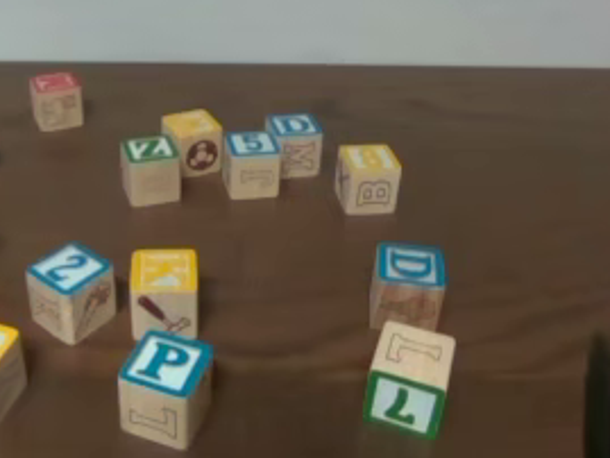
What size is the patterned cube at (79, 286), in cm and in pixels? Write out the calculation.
Real span ~ 4.4 cm
Opposite edges: (35, 316), (110, 266)
Span in pixels = sqrt((110 - 35)**2 + (316 - 266)**2) = 90 px
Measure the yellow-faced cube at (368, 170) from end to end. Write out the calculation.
Real span ~ 4.0 cm
Opposite edges: (368, 146), (368, 214)
Span in pixels = 214 - 146 = 68 px
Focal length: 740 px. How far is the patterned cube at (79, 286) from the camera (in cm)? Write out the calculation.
Depth = focal length * real span / span in pixels = 740 * 4.4 / 90 = 36.2 cm
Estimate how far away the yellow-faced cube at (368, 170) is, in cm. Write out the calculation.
Depth = focal length * real span / span in pixels = 740 * 4.0 / 68 = 43.5 cm
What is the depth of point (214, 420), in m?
0.308
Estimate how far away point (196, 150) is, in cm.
45.3
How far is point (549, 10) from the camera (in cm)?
61.2
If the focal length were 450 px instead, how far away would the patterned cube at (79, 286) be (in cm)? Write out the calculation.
Depth = focal length * real span / span in pixels = 450 * 4.4 / 90 = 22.0 cm
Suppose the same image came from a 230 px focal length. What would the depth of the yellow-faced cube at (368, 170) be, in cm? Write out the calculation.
Depth = focal length * real span / span in pixels = 230 * 4.0 / 68 = 13.5 cm
